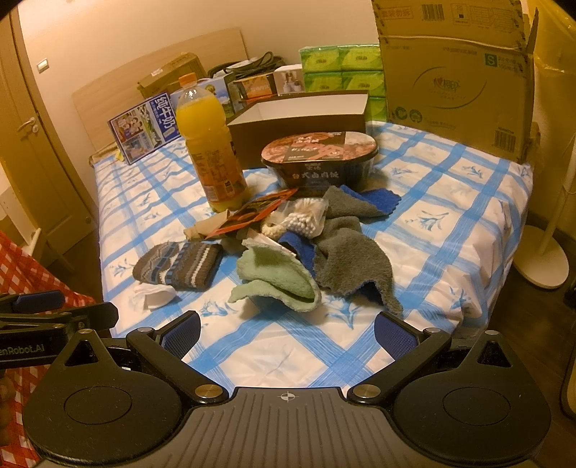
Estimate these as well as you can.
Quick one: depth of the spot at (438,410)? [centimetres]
4.5cm.
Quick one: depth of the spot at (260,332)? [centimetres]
30.3cm.
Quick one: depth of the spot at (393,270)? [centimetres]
32.7cm.
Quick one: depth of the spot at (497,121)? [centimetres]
41.7cm.
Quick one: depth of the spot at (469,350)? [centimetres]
7.0cm.
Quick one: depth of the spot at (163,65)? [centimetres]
137.9cm.
